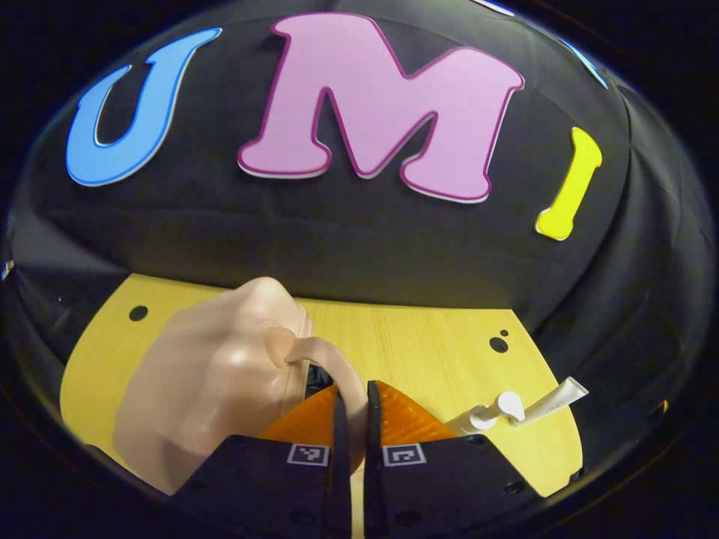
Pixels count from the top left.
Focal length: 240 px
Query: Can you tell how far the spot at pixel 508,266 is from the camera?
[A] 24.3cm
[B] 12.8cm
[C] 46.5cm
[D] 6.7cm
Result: C
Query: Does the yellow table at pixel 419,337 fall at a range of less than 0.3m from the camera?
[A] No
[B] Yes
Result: A
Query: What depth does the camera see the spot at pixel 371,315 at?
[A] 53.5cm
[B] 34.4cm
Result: A
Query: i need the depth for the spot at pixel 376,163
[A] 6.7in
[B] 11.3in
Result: B
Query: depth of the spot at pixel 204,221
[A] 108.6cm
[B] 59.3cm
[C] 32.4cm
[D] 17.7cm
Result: C
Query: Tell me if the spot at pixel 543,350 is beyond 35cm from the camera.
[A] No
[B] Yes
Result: B
